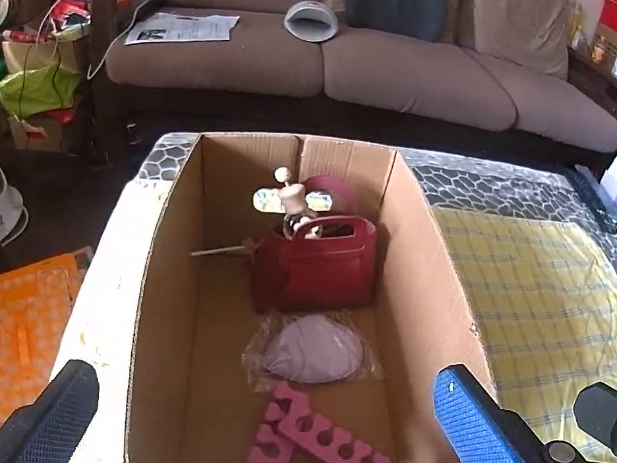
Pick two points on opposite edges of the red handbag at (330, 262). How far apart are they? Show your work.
Actual size: about 11.5 cm
Edge pixels: (252, 265), (375, 261)
Size in pixels = sqrt((375 - 252)^2 + (265 - 261)^2) = 123 px
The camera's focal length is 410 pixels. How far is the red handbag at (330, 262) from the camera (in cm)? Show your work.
Distance = focal length * actual size / size in pixels = 410 * 11.5 / 123 = 38.3 cm
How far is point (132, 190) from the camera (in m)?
0.512
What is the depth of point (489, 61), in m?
1.279
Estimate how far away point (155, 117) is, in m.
1.151
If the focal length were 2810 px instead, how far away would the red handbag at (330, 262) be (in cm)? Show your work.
Distance = focal length * actual size / size in pixels = 2810 * 11.5 / 123 = 262.7 cm
